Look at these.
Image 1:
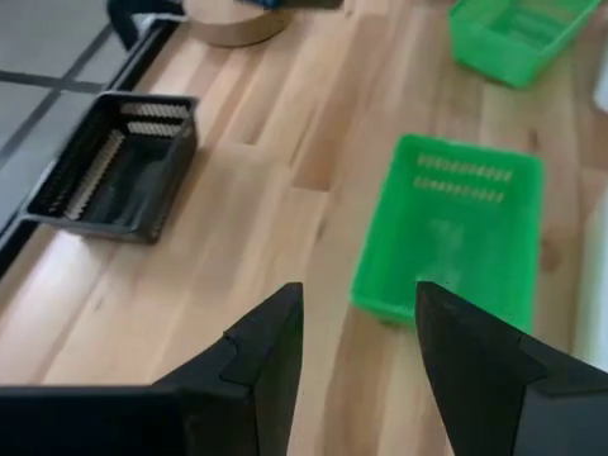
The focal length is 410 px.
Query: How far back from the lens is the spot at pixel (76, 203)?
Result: 0.408 meters
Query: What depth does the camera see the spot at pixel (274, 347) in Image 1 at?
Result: 0.069 meters
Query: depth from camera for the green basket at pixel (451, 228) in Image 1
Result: 0.351 meters
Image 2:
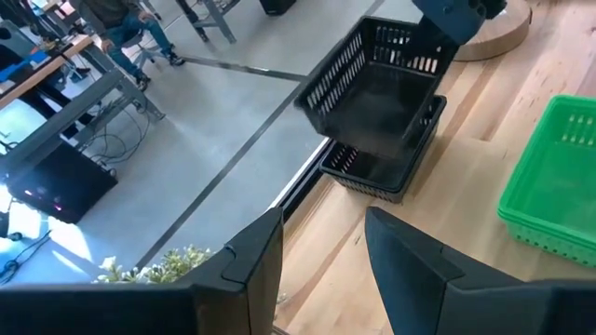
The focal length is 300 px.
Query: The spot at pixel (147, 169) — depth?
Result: 2.480 meters
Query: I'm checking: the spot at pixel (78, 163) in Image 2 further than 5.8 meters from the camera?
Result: nope
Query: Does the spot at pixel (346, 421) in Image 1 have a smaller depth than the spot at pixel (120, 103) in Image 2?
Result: yep
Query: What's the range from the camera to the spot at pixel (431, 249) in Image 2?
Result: 0.073 meters
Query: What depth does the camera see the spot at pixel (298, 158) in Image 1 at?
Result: 0.417 meters
